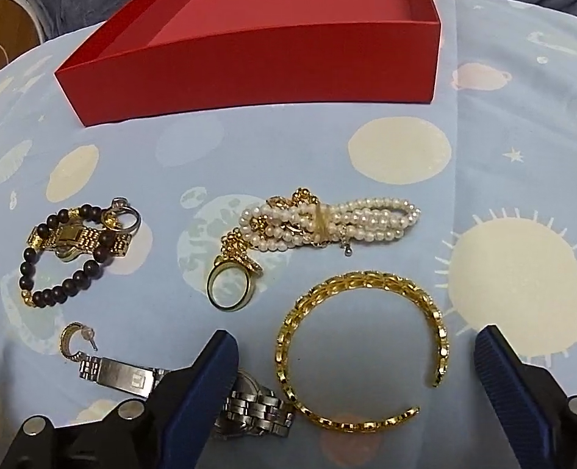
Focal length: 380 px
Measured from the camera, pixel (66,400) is 5.0 inches away.
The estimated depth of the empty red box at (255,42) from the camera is 6.8 inches.
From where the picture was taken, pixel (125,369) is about 5.1 inches away.
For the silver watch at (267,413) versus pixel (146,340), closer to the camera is the silver watch at (267,413).
